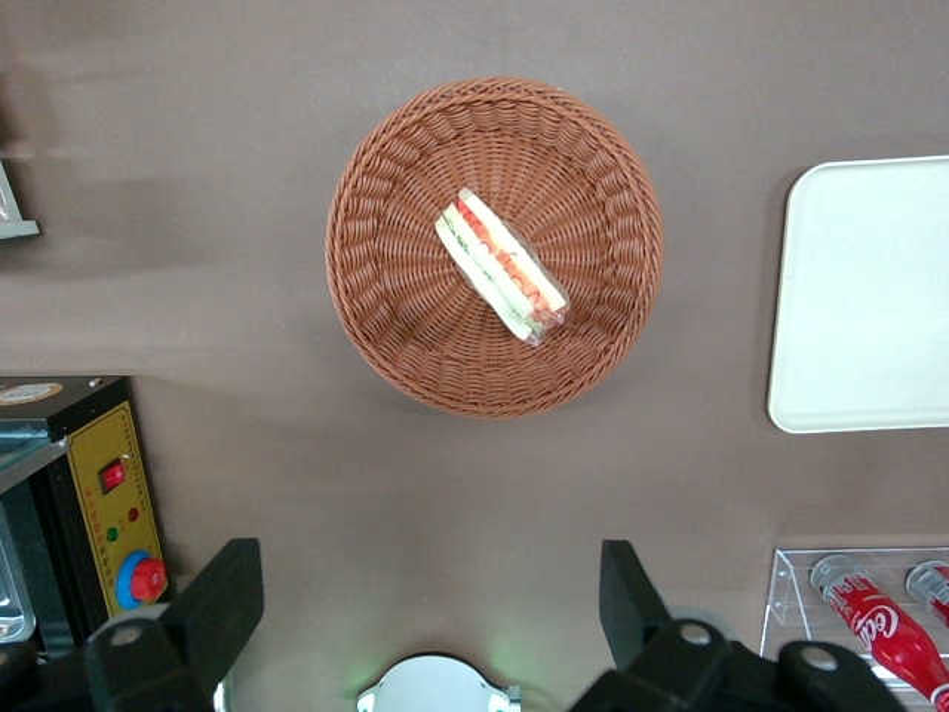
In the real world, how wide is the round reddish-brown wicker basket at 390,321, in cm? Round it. 29
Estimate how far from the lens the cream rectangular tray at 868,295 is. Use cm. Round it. 55
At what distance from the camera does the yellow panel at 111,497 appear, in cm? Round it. 56
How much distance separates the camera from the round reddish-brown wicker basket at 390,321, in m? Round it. 0.55
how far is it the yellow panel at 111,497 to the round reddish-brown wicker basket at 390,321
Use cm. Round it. 32
